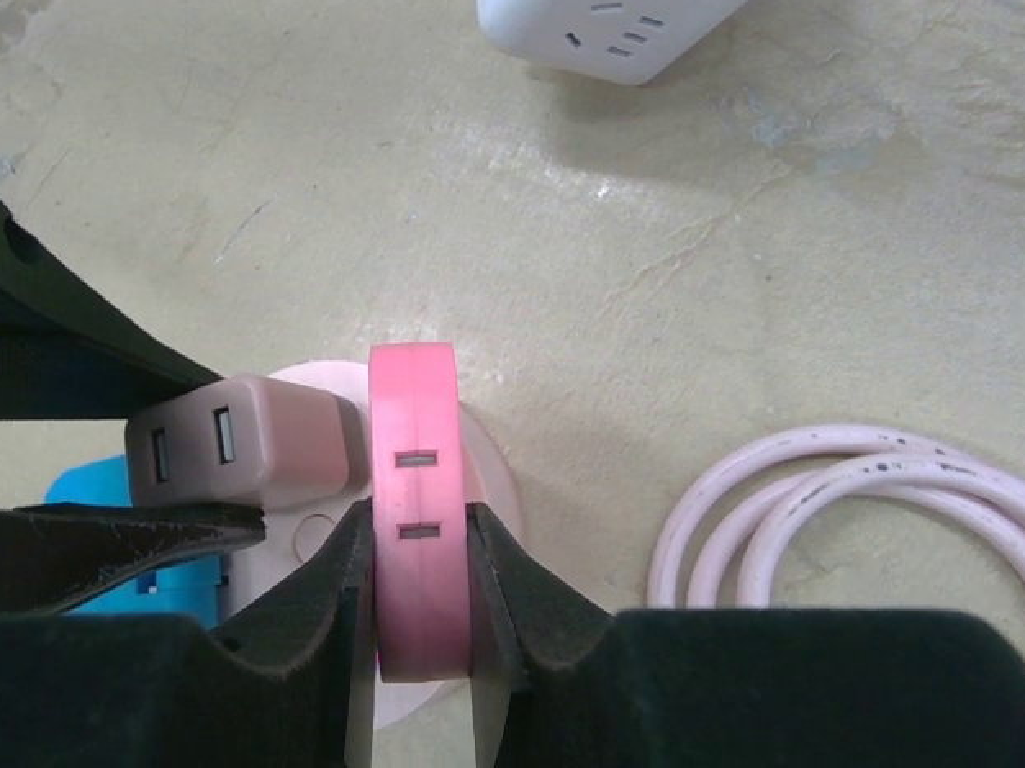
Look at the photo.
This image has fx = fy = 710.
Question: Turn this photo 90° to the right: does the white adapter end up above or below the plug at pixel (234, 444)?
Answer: below

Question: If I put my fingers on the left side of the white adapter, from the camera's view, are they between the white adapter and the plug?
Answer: yes

